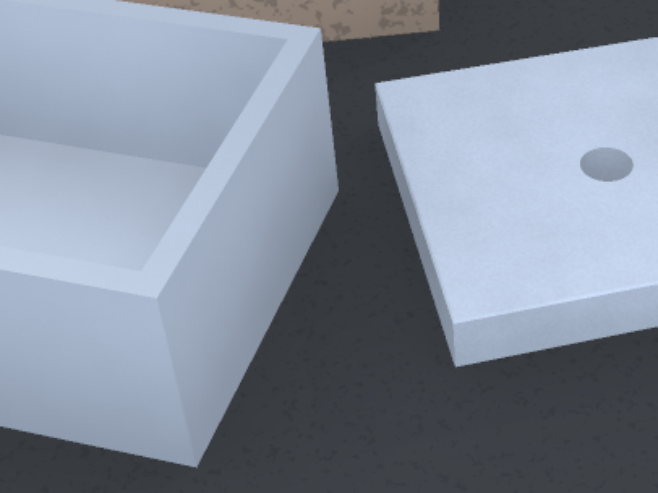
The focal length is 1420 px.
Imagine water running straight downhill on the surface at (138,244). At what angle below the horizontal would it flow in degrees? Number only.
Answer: 0
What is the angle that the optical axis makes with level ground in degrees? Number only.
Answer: 43
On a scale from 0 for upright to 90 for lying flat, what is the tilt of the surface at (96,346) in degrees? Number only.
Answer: 0
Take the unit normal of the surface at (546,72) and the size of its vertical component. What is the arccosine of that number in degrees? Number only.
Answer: 0
